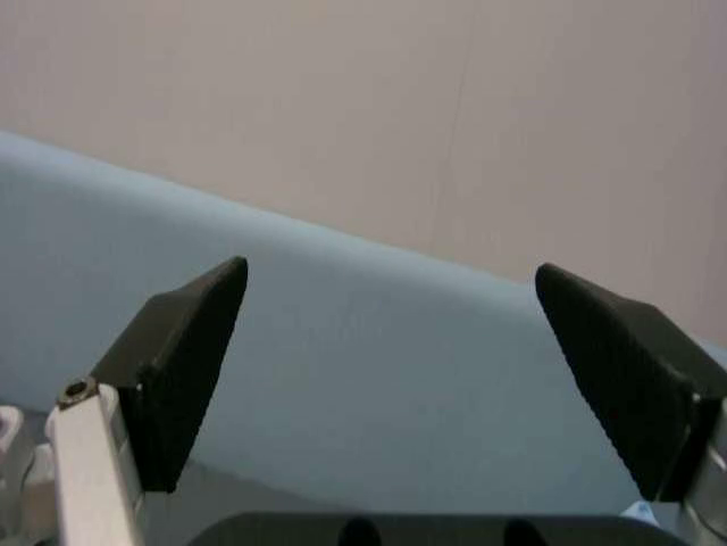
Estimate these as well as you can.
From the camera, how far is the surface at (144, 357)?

7.9 centimetres

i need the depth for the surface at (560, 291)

11.3 centimetres

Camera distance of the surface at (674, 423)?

7.6 centimetres

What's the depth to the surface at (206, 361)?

9.7 centimetres

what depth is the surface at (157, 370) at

7.6 centimetres

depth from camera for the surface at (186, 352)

8.7 centimetres

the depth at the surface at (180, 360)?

8.3 centimetres

